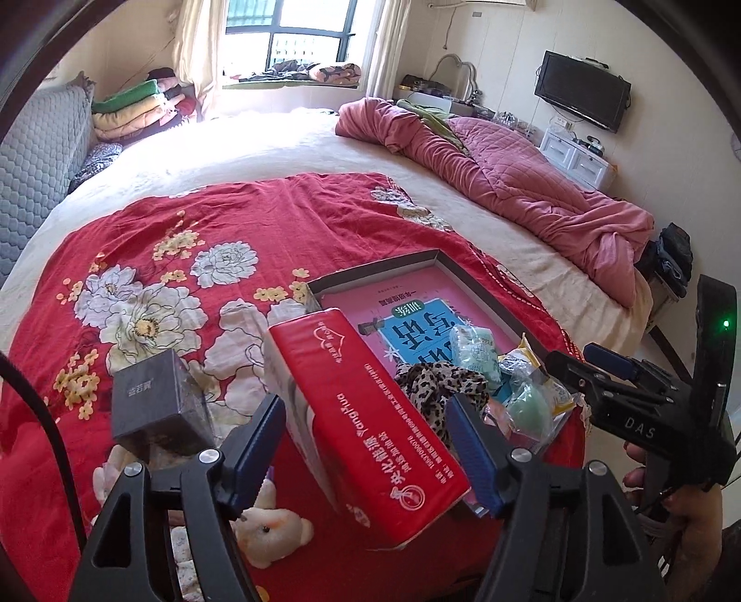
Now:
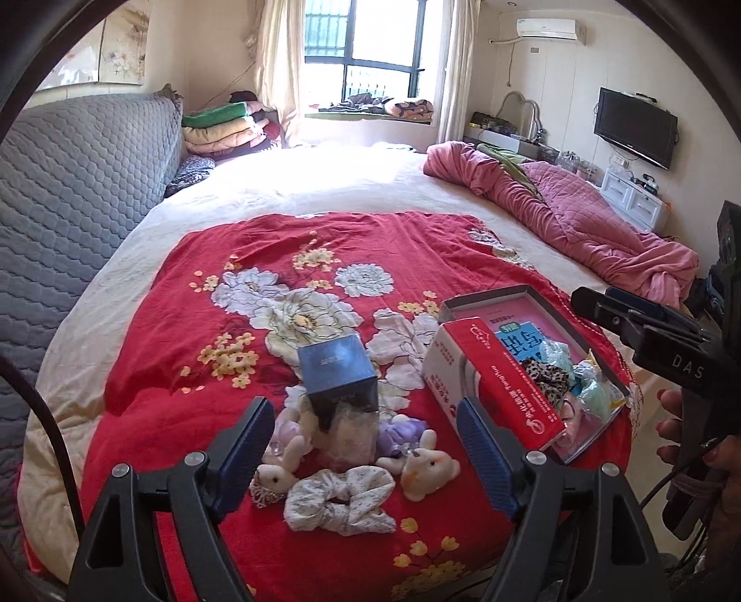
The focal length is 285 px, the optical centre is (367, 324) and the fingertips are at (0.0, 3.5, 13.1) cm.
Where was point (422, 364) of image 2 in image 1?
[264, 379]
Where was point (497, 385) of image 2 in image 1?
[342, 431]
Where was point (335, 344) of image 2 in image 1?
[149, 364]
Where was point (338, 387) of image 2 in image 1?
[144, 428]
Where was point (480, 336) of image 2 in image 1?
[328, 342]
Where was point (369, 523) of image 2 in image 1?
[197, 597]
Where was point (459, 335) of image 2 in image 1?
[293, 342]
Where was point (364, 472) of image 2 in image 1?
[183, 536]
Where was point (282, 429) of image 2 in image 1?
[107, 475]
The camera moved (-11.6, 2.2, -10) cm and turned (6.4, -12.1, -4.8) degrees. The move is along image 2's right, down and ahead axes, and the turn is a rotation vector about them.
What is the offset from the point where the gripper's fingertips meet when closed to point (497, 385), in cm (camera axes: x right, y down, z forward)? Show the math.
Match in image 1: (342, 431)
Lens distortion: too large to triangulate
Estimated depth ≈ 25.7 cm
Right of the camera ≈ 12.8 cm
Down from the camera ≈ 6.1 cm
Offset = (right, down, depth) − fingertips = (12.8, 6.1, 25.7) − (0.0, 3.5, 13.1) = (12.8, 2.6, 12.6) cm
Would closing now pinch that exact spot? no
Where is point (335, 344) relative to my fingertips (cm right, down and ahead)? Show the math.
Match in image 1: (149, 364)
Lens distortion: too large to triangulate
Estimated depth ≈ 32.6 cm
Right of the camera = (x − centre x) × depth / focal length = (335 − 367) × 32.6 / 285 = -3.7 cm
Down from the camera = (y − centre y) × depth / focal length = (344 − 324) × 32.6 / 285 = 2.3 cm
Offset = (right, down, depth) − fingertips = (-3.7, 2.3, 32.6) − (0.0, 3.5, 13.1) = (-3.7, -1.2, 19.5) cm
Would closing now pinch that exact spot? no
